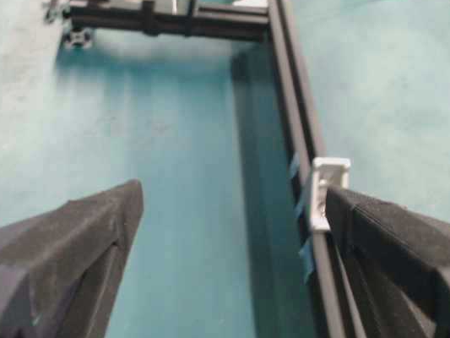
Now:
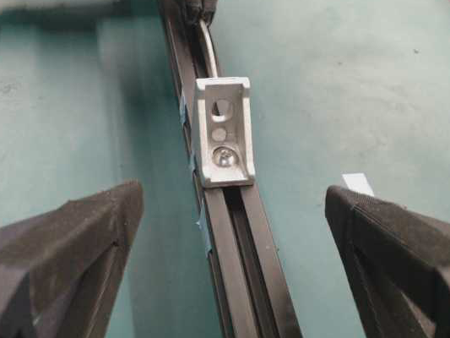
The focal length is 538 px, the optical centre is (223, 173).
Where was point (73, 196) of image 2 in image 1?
[211, 218]
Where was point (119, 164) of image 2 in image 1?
[241, 197]
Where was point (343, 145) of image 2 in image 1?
[403, 199]
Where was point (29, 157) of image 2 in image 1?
[179, 185]
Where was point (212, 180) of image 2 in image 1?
[317, 226]
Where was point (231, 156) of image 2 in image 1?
hidden
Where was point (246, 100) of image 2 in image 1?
[346, 174]
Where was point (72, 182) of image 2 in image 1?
[209, 208]
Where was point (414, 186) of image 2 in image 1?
out of view
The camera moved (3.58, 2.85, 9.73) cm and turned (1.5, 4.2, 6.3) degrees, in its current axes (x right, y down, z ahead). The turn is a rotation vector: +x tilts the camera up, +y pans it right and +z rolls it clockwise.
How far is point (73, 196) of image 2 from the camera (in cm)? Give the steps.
Same point in image 1: (211, 218)
Lens distortion: small
Without the rotation = (211, 218) rotated by (-1.5, -4.2, -6.3) degrees = (177, 236)
Shift in x = 177 - 73 = 104 px
Pixels from centre = 177 - 223 = -46 px
Depth = (focal length * move right - pixels from centre * move ahead) / shift = (538 * 3.58 - (-46) * 9.73) / 104 = (1926.04 - (-447.58)) / 104 = 2373.62 / 104 = 22.8 cm
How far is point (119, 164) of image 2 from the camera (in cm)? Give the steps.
Same point in image 1: (241, 197)
Lens distortion: small
Without the rotation = (241, 197) rotated by (-1.5, -4.2, -6.3) degrees = (205, 211)
Shift in x = 205 - 119 = 86 px
Pixels from centre = 205 - 223 = -18 px
Depth = (focal length * move right - pixels from centre * move ahead) / shift = (538 * 3.58 - (-18) * 9.73) / 86 = (1926.04 - (-175.14)) / 86 = 2101.18 / 86 = 24.4 cm
